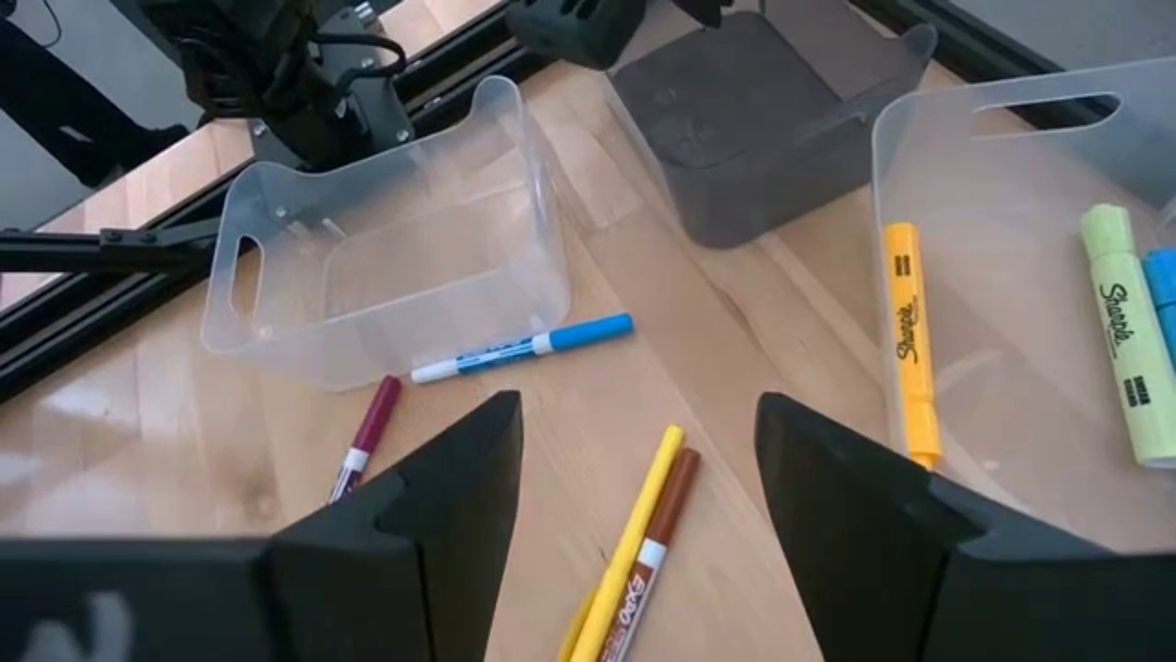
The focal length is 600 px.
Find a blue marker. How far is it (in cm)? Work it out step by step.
Position in the image: (581, 333)
Edge pixels: (412, 379), (631, 321)
Span in pixels = sqrt((631 - 412)^2 + (379 - 321)^2) = 227 px
Physical span: about 13.6 cm
Depth = focal length * physical span / span in pixels = 600 * 13.6 / 227 = 35.9 cm
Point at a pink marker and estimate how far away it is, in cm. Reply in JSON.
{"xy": [377, 416], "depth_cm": 35.1}
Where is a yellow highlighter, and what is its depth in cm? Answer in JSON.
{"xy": [904, 260], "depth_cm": 29.0}
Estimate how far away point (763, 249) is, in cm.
33.9
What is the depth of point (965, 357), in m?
0.281
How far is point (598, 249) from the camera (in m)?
0.371
